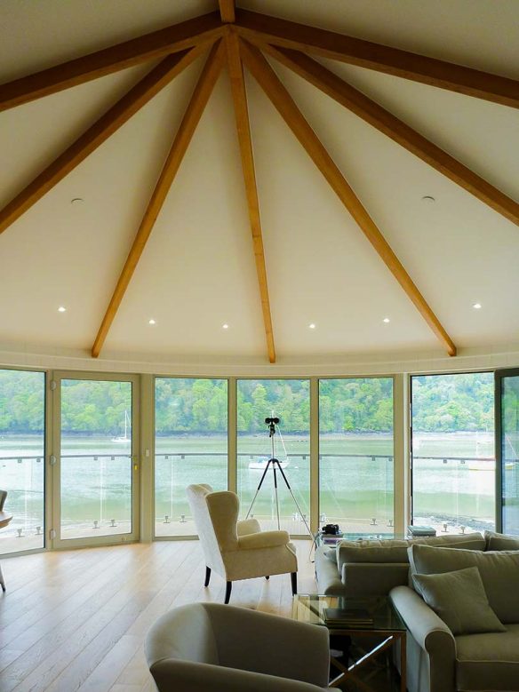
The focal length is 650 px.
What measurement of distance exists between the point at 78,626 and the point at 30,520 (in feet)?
9.23

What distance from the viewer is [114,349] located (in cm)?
789

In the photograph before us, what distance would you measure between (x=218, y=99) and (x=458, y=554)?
3.38 metres

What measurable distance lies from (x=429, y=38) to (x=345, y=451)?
5905 mm

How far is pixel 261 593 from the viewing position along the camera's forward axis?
19.4 ft

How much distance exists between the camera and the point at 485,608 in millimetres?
3791

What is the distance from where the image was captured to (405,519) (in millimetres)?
7941

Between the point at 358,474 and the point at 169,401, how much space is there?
2621 mm

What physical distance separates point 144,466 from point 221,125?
16.1ft

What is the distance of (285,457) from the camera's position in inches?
333

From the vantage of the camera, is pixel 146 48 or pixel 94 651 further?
pixel 94 651

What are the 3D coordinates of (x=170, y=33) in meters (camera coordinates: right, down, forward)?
(-0.48, -1.69, 3.49)

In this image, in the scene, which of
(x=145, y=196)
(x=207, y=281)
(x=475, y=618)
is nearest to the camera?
(x=475, y=618)

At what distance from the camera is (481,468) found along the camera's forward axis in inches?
299

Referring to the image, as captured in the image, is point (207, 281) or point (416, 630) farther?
point (207, 281)

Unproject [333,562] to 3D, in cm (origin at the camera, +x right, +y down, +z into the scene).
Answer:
(54, 157, 468)

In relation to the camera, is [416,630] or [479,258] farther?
[479,258]

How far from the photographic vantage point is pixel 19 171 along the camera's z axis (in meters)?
4.52

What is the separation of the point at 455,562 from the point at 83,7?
3.78 meters

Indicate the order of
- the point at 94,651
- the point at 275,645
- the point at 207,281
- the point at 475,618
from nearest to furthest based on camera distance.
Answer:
the point at 275,645
the point at 475,618
the point at 94,651
the point at 207,281

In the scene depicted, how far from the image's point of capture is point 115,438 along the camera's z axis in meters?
8.14

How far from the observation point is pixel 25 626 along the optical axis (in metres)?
4.93

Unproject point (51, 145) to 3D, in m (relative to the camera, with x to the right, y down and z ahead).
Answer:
(-1.39, -1.34, 4.30)
